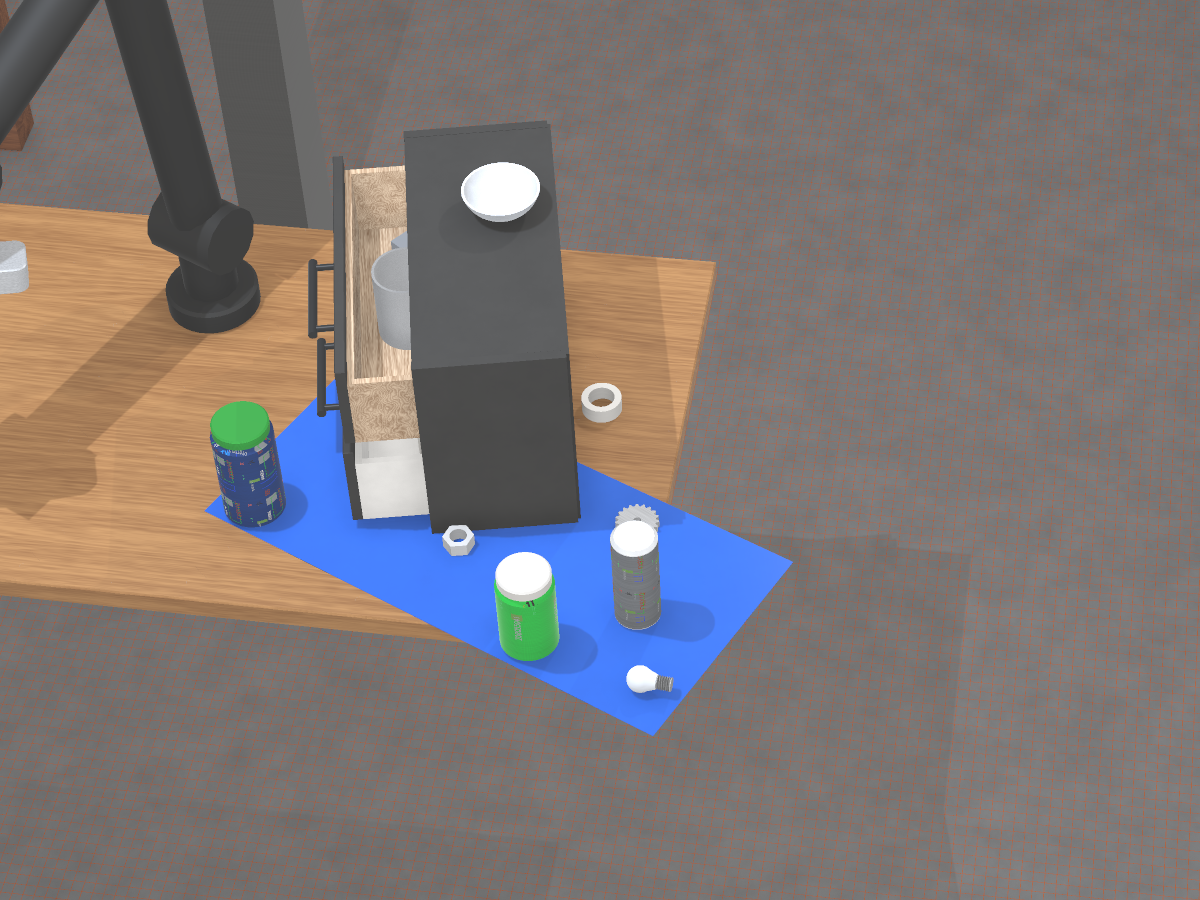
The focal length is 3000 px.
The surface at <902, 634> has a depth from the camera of 14.4 ft.
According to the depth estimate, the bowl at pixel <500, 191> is 11.4 ft from the camera.
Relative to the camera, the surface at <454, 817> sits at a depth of 13.8 ft.
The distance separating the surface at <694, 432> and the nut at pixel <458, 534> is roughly 4.1 ft.
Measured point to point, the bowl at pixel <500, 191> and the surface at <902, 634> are 3.9 ft apart.
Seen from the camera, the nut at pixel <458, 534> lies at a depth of 11.4 ft.
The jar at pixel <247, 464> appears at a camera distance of 11.3 ft.
